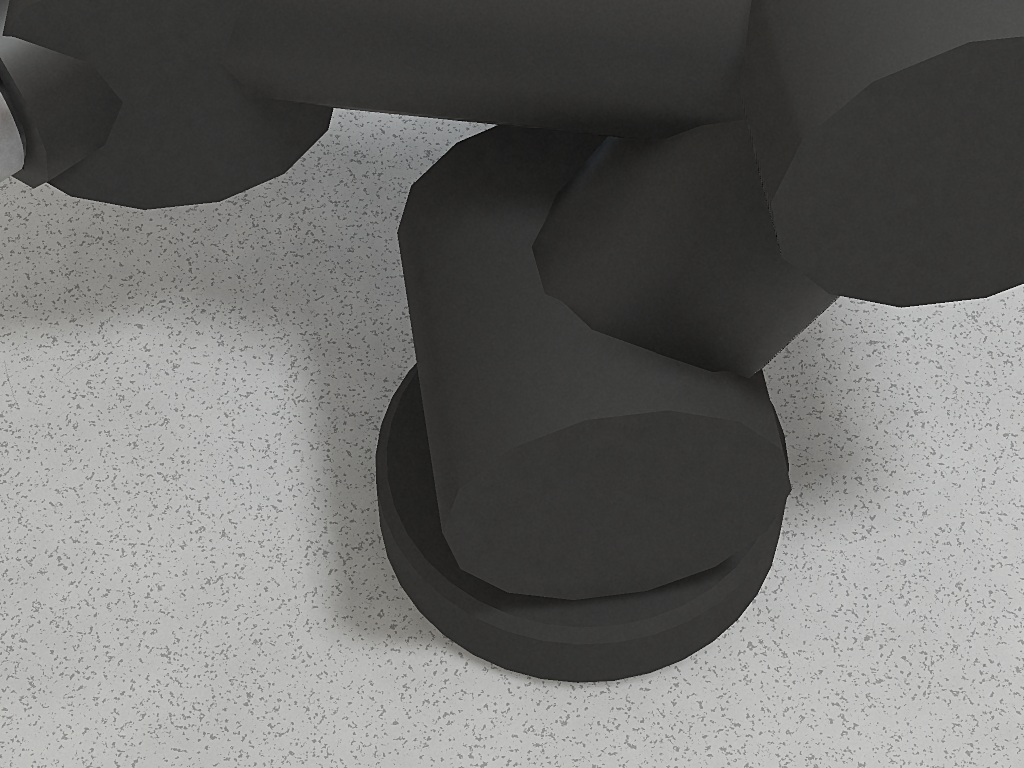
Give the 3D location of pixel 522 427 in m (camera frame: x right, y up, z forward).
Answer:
(0.003, -0.012, 0.639)

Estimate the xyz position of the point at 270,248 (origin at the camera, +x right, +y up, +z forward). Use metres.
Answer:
(-0.091, 0.051, 0.847)

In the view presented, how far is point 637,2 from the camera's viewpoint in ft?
1.93

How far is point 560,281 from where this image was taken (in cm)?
65.3

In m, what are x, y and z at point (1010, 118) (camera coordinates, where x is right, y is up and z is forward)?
(0.122, 0.065, 0.547)

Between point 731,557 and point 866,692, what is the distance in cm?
6.6

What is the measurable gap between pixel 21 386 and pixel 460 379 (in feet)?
0.72

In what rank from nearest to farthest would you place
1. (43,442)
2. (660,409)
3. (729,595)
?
1. (660,409)
2. (729,595)
3. (43,442)

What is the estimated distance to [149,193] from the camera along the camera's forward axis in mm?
702

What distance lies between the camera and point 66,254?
0.85 metres

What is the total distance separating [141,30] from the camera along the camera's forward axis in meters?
0.64

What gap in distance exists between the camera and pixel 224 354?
0.82 meters

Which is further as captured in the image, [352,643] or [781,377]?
[781,377]

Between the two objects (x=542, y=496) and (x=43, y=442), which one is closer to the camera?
(x=542, y=496)

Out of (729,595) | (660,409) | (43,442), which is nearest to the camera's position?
(660,409)

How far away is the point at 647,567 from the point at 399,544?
86 mm

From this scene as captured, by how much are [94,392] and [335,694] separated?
0.15 metres

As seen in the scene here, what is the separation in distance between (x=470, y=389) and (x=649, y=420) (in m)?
0.06

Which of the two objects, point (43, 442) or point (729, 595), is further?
point (43, 442)

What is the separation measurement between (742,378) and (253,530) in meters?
0.20

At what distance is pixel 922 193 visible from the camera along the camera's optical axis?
22.32 inches

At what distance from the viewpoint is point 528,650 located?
72.7 cm

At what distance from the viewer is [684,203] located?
24.21 inches
